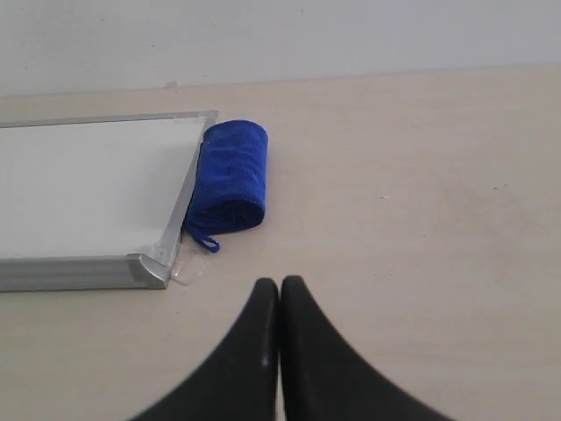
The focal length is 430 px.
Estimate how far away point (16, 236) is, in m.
0.412
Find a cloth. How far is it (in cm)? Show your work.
Location: (230, 175)
Endpoints: (197, 178), (266, 194)
Span in the image = sqrt((266 - 197)**2 + (194 - 178)**2) = 71 px
Real span ~ 6.9 cm
Depth = focal length * real span / span in the image = 430 * 6.9 / 71 = 41.8 cm
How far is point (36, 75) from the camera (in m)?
0.678
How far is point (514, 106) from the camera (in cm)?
53.5
